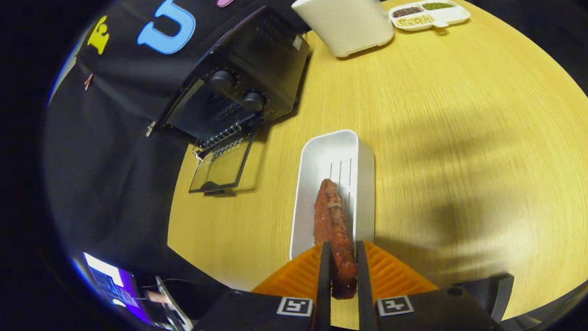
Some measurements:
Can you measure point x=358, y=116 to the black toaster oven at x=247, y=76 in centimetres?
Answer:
17.7 centimeters
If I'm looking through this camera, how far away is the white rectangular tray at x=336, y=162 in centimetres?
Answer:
24.1 centimeters
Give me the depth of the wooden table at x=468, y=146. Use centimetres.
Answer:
14.1 centimeters
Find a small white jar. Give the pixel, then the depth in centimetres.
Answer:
not in this picture
